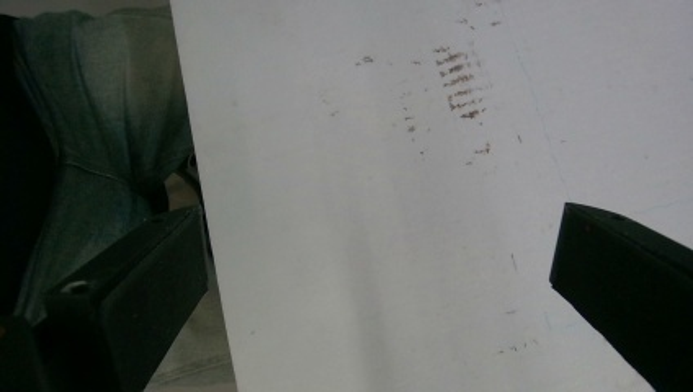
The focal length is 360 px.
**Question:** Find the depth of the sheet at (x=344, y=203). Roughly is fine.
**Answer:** Approximately 12 in

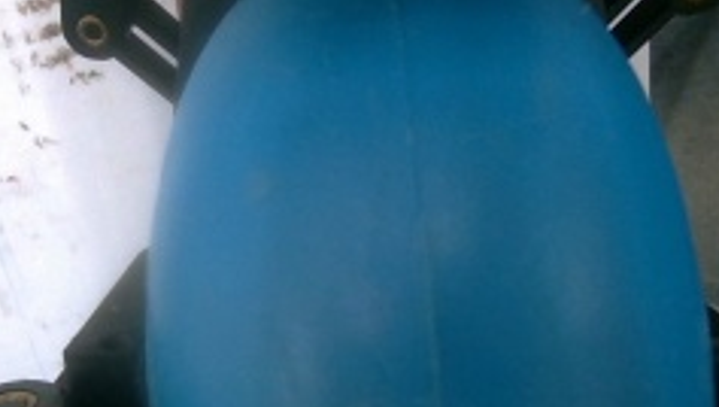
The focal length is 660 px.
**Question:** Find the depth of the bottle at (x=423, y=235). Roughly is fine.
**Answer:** Approximately 3 in

